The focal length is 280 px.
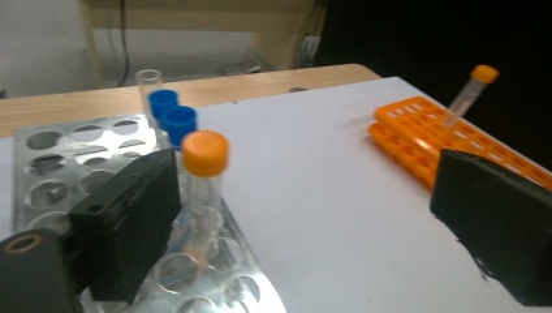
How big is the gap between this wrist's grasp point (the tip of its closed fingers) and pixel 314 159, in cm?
23.1

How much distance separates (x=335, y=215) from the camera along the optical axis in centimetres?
28.3

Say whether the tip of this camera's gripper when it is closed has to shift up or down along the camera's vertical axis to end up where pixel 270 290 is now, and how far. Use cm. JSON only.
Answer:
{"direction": "down", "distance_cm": 6.5}

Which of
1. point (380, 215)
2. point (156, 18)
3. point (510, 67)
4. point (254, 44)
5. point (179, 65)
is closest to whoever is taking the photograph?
point (380, 215)

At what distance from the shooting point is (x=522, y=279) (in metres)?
0.064

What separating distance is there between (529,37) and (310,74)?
2.563 feet

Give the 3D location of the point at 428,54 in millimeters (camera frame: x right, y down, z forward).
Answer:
(620, -414, 1136)

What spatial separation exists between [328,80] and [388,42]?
2.982 feet

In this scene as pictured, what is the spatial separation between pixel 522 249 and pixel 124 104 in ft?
1.338

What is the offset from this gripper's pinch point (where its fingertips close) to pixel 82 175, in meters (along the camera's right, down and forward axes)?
(-0.122, 0.009, 0.051)

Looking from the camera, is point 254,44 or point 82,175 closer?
point 82,175

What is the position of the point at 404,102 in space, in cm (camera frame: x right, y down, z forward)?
(18.3, -7.7, 40.2)

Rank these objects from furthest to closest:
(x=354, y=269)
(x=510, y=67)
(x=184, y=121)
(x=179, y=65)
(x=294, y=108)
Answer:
(x=179, y=65) > (x=510, y=67) > (x=294, y=108) > (x=354, y=269) > (x=184, y=121)

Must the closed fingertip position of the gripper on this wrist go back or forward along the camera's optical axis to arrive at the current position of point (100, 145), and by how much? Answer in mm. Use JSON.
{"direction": "forward", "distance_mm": 72}

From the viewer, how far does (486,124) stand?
99.1cm

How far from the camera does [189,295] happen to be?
0.430 feet

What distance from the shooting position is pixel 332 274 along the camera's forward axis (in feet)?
0.769

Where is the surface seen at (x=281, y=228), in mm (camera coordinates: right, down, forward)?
(6, 66, 257)

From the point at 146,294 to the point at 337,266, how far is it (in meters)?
0.162

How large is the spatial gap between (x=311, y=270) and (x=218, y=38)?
239.5 centimetres

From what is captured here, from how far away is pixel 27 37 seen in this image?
5.668 ft

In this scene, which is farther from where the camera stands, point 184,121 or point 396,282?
point 396,282

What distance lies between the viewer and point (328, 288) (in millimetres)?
224

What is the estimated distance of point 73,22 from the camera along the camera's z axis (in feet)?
6.527

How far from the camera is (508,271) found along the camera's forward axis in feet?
0.220

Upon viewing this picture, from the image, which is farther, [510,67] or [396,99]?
[510,67]

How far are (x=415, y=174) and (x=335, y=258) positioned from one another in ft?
0.563
